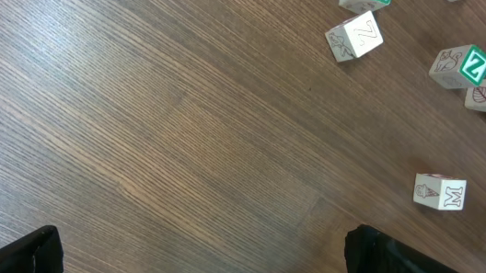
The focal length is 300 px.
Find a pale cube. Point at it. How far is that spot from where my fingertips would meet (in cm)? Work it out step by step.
Where the fingertips would meet: pixel (205, 241), depth ≈ 9.5 cm
Pale cube: pixel (440, 189), depth ≈ 28.4 cm
Forward = object depth - fingertip depth = 28.4 - 9.5 = 18.9 cm
Right of the fingertips ≈ 22.3 cm
Down from the fingertips ≈ 1.8 cm
Straight-line distance = √(forward² + right² + down²) = √(18.9² + 22.3² + 1.8²) = 29.3 cm
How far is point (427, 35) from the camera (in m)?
0.300
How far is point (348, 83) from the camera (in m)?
0.286
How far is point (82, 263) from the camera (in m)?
0.249
